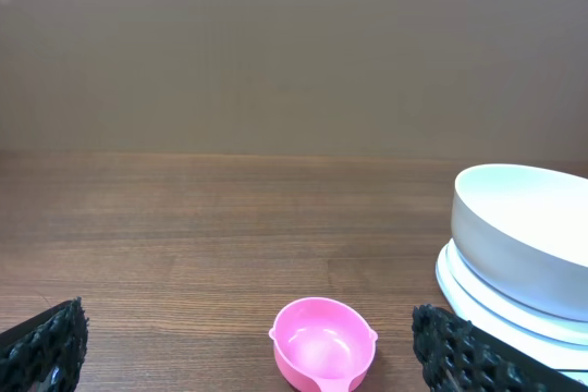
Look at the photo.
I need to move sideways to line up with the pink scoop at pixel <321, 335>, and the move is 5.1 centimeters right.
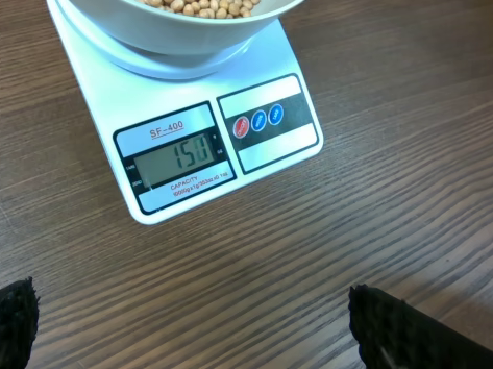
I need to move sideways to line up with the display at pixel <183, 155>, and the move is 1.1 centimeters left.
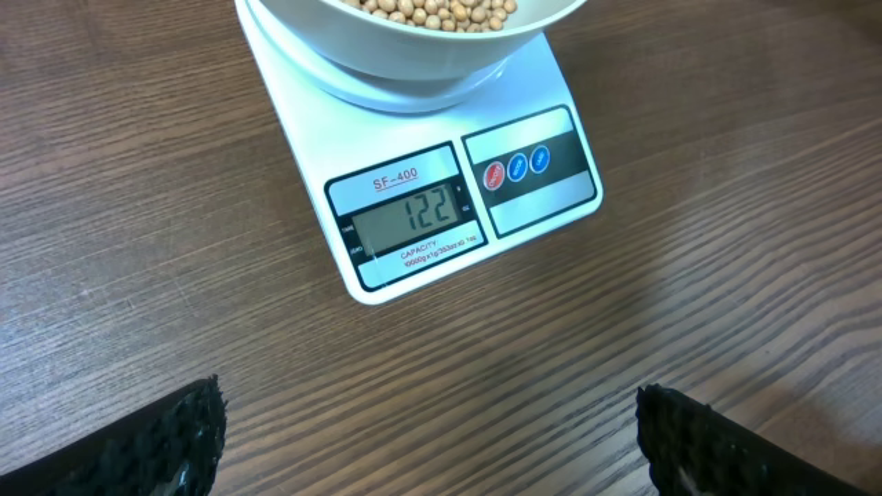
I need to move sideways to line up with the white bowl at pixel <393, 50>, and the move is 1.6 centimeters left.
